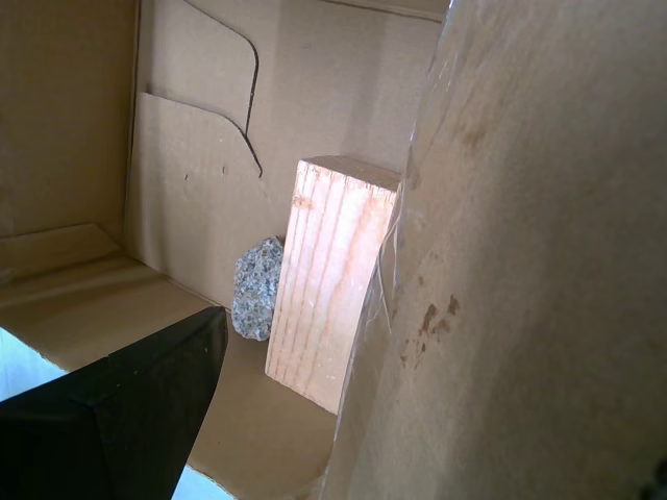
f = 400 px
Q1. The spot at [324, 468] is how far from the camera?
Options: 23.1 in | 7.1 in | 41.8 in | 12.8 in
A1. 7.1 in

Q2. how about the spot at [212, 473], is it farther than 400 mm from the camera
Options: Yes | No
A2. No

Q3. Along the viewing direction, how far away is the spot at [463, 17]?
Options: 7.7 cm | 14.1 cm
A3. 7.7 cm

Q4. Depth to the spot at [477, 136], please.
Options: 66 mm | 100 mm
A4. 66 mm

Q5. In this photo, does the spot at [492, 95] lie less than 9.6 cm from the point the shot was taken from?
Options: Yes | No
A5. Yes

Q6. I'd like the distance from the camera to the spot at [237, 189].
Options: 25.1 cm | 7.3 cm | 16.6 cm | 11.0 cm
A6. 25.1 cm

